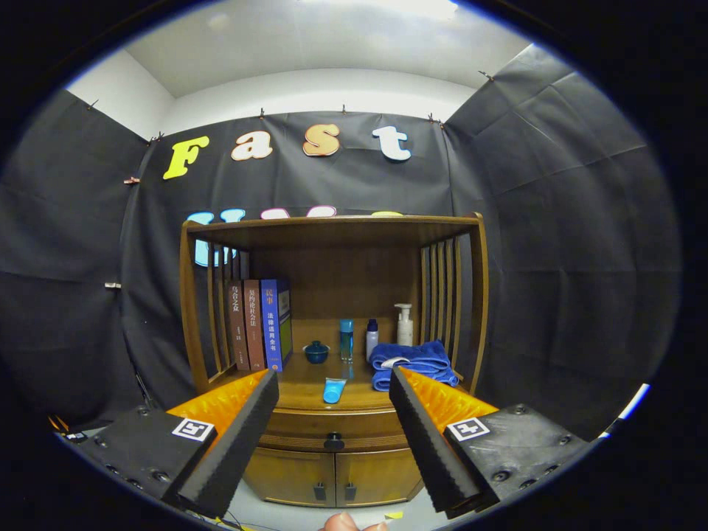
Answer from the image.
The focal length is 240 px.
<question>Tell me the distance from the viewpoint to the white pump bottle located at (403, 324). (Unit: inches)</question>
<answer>24.8</answer>
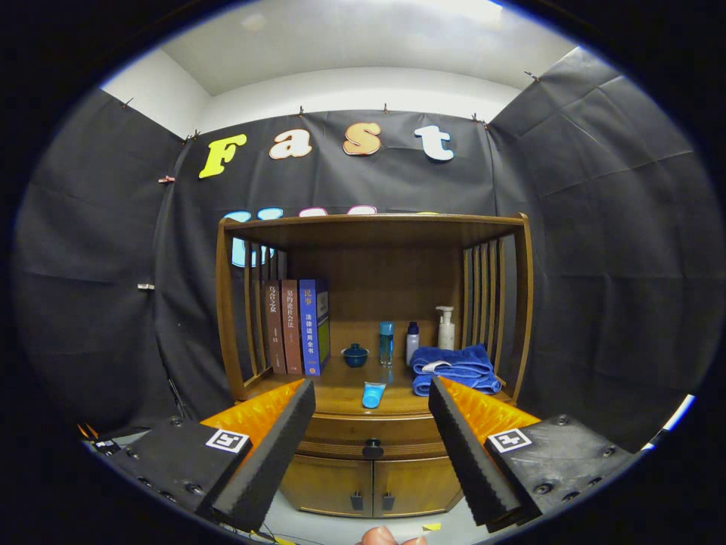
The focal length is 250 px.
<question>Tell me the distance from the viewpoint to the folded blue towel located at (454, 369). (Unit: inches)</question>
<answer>16.8</answer>
